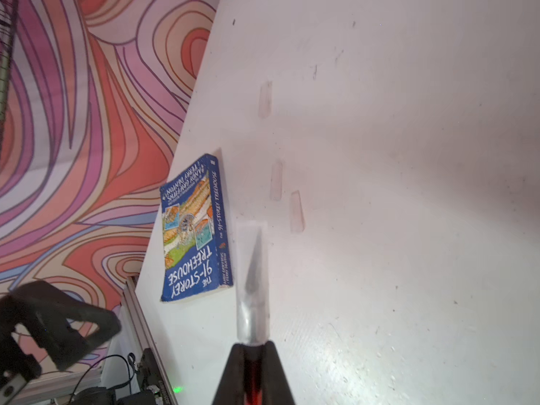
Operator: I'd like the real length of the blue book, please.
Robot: 7.6 inches
